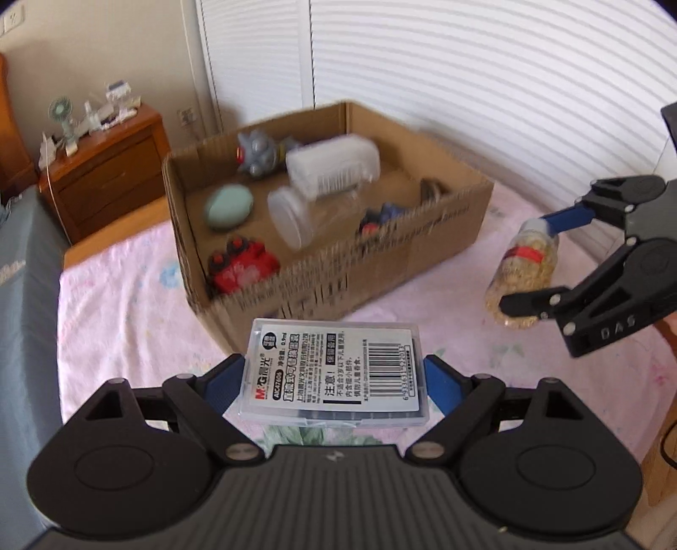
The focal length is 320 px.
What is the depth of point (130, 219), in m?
0.347
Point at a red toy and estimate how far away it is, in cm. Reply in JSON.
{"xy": [241, 269], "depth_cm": 22.7}
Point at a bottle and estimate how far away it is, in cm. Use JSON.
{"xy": [524, 271], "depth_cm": 18.8}
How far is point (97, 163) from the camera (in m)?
0.731
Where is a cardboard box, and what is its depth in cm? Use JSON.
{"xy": [338, 292], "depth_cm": 22.2}
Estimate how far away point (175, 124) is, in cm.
119.2
